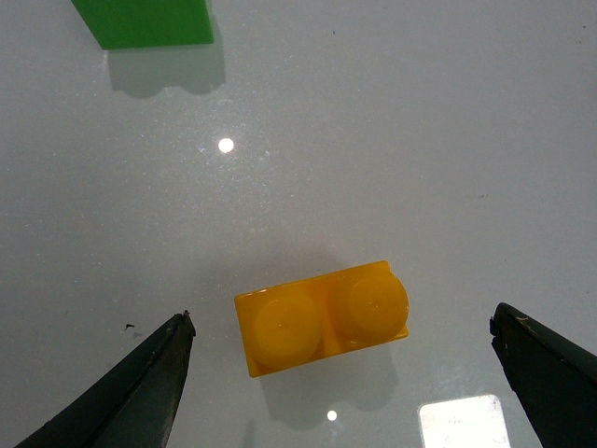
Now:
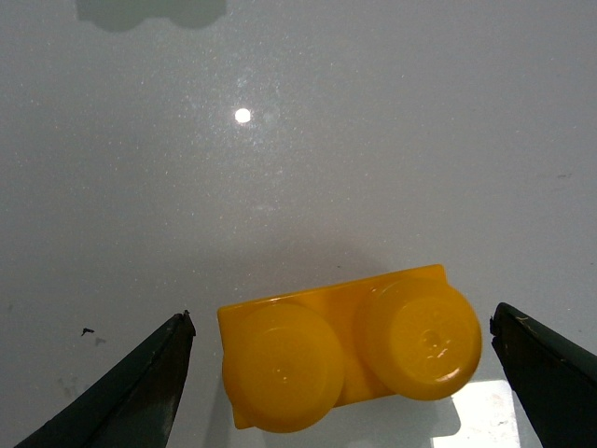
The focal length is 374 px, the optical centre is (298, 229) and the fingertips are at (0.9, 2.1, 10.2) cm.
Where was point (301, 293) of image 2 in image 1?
[291, 283]
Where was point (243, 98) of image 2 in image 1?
[240, 146]
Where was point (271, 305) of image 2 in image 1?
[272, 288]
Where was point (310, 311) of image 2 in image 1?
[298, 293]
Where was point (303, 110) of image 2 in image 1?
[287, 154]
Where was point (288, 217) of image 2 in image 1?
[279, 235]
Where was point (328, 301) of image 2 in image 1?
[310, 287]
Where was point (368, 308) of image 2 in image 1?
[337, 290]
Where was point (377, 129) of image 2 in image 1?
[343, 166]
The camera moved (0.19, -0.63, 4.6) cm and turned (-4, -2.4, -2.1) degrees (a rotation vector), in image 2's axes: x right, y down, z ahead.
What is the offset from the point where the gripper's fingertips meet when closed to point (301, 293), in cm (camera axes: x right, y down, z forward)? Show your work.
Same point in image 1: (291, 283)
Lens distortion: small
Without the rotation = (291, 283) rotated by (4, 2.4, 2.1) degrees = (305, 257)
Shift in y = 257 - 293 = -36 px
Pixels from centre = 257 - 229 = 28 px
Depth = (focal length * move down - pixels from centre * move ahead) / shift = (374 * (-0.63) - 28 * 4.6) / (-36) = (-235.62 - 128.8) / (-36) = -364.42 / (-36) = 10.1 cm
Right of the camera = (x - centre x) * depth / focal length = (301 - 298) * 10.1 / 374 = 0.1 cm
Down from the camera = (y - centre y) * depth / focal length = (293 - 229) * 10.1 / 374 = 1.7 cm
Offset = (right, down, depth) - fingertips = (0.1, 1.7, 10.1) - (0.9, 2.1, 10.2) = (-0.8, -0.4, -0.1) cm
Would closing now pinch that exact spot? yes
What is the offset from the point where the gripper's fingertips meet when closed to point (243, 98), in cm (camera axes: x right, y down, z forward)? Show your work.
Same point in image 1: (240, 146)
Lens distortion: small
Without the rotation = (240, 146) rotated by (4, 2.4, 2.1) degrees = (259, 117)
Shift in y = 117 - 98 = 19 px
Pixels from centre = 117 - 229 = -112 px
Depth = (focal length * move down - pixels from centre * move ahead) / shift = (374 * (-0.63) - (-112) * 4.6) / 19 = (-235.62 - (-515.2)) / 19 = 279.58 / 19 = 14.7 cm
Right of the camera = (x - centre x) * depth / focal length = (243 - 298) * 14.7 / 374 = -2.2 cm
Down from the camera = (y - centre y) * depth / focal length = (98 - 229) * 14.7 / 374 = -5.1 cm
Offset = (right, down, depth) - fingertips = (-2.2, -5.1, 14.7) - (0.9, 2.1, 10.2) = (-3.1, -7.2, 4.5) cm
Would closing now pinch that exact spot? no
